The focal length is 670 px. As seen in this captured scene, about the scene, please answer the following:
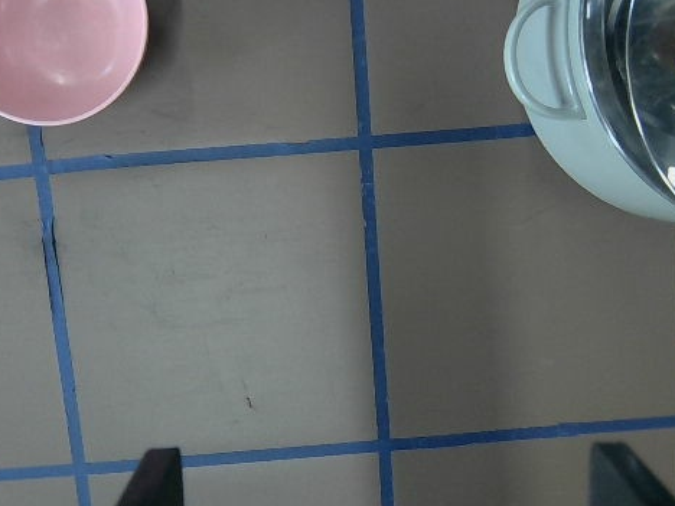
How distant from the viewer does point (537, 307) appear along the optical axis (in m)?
0.518

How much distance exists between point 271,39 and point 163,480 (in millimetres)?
396

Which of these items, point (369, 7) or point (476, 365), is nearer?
point (369, 7)

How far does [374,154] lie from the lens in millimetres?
493

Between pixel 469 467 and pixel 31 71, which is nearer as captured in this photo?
pixel 31 71

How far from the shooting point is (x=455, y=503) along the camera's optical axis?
54.6cm

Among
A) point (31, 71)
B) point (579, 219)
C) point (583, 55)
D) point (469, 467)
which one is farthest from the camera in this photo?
point (469, 467)

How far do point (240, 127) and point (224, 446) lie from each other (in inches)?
9.80

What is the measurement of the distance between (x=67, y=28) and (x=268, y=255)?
0.713 ft

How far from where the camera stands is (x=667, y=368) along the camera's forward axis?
53.0 cm

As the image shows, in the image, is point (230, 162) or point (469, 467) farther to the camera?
point (469, 467)

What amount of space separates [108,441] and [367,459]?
0.203 metres

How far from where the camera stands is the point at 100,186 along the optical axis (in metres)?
0.492

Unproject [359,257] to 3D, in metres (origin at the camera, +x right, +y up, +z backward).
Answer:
(0.017, -0.003, -0.507)

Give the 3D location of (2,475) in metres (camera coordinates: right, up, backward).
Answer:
(-0.265, -0.175, -0.532)

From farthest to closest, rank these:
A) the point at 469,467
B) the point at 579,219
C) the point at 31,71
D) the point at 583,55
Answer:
the point at 469,467 → the point at 579,219 → the point at 31,71 → the point at 583,55

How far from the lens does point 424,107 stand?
19.18 inches

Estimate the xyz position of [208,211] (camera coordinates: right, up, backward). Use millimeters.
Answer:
(-97, 31, -497)

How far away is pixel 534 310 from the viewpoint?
1.700ft

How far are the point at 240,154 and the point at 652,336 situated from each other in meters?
0.347

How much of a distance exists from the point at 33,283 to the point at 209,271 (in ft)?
0.437

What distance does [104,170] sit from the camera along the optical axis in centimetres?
48.9

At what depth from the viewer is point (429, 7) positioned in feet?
1.555
